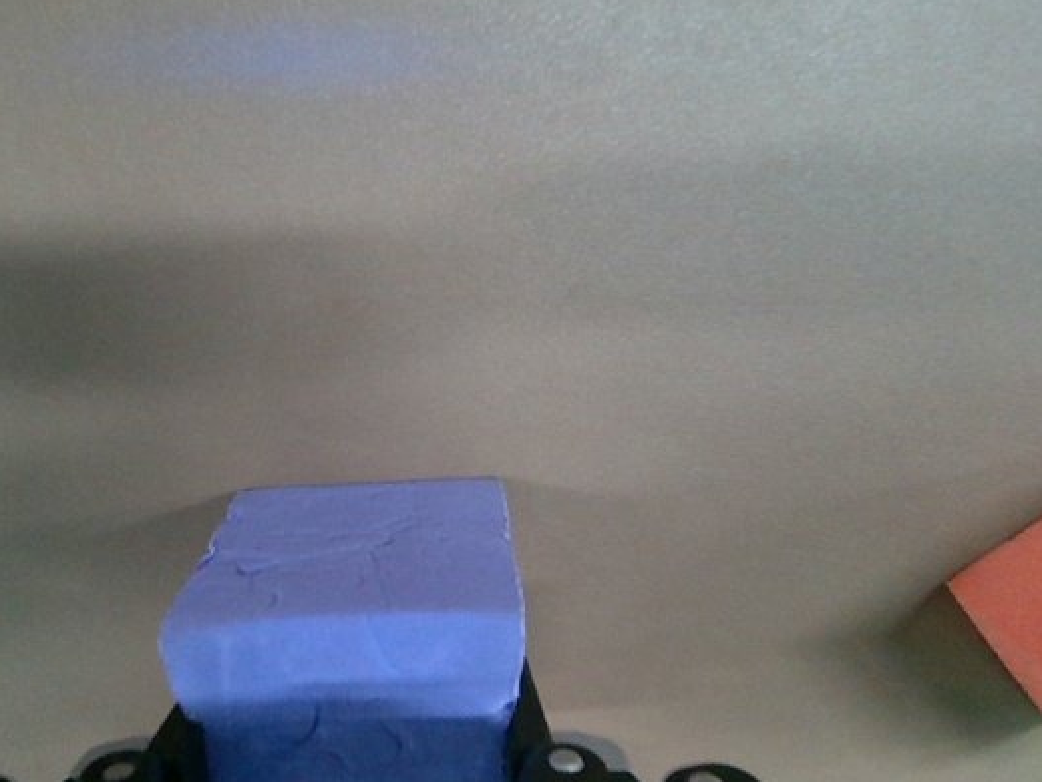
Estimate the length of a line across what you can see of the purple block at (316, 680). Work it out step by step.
Actual size ≈ 5.4 cm
Edges: (170, 680), (518, 680)
Size in pixels = 518 - 170 = 348 px
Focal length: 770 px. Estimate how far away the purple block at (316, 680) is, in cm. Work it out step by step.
Distance from the camera = focal length * actual size / size in pixels = 770 * 5.4 / 348 = 11.9 cm
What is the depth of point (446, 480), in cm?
16.6
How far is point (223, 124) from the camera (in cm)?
14.3
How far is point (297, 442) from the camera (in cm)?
16.6
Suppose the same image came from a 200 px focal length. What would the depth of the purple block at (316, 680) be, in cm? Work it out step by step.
Distance from the camera = focal length * actual size / size in pixels = 200 * 5.4 / 348 = 3.1 cm
